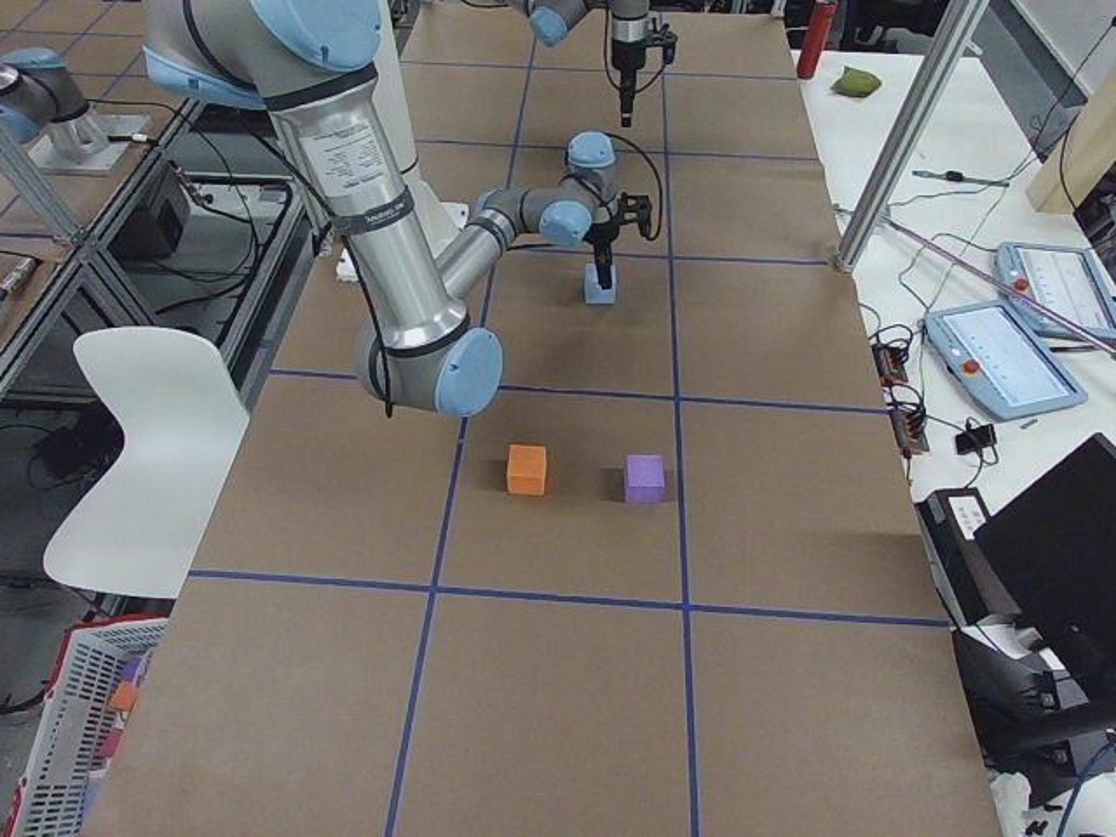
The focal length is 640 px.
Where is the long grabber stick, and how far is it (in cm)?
(907, 232), 165.7 cm
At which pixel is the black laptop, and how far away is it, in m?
(1050, 550), 0.875 m
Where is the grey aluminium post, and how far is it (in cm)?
(916, 122), 113.6 cm
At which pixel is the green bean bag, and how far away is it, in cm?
(853, 81), 203.8 cm
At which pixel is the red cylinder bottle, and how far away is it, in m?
(820, 27), 1.970 m
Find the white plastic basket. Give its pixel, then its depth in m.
(67, 759), 1.505 m
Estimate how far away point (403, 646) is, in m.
0.973
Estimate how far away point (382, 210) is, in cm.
68.9
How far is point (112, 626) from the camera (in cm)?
160.2
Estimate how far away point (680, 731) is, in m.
0.903
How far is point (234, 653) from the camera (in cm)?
96.3
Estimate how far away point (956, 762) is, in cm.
88.0
